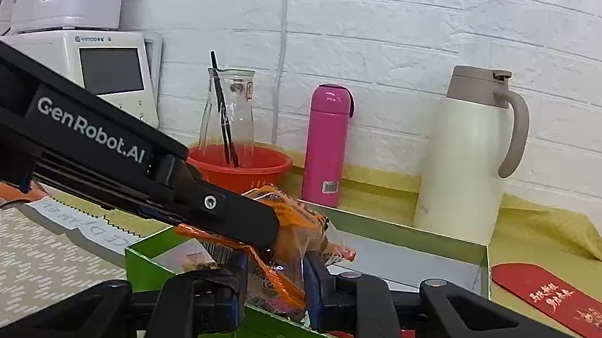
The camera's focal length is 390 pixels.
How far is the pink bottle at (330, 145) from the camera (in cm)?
63.2
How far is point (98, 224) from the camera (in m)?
0.463
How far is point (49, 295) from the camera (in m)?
0.310
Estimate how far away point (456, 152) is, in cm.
49.6
